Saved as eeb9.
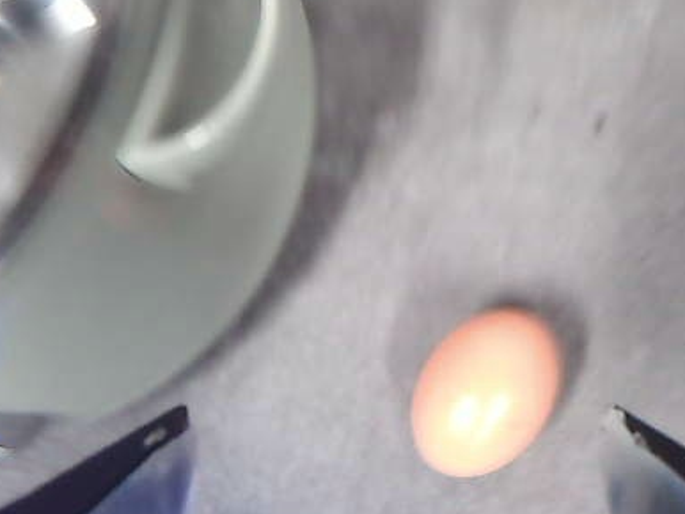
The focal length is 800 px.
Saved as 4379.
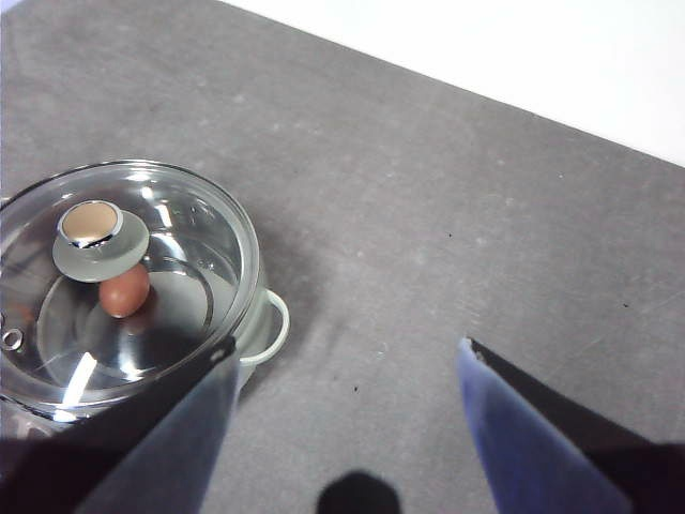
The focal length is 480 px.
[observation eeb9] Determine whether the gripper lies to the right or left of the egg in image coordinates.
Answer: Left.
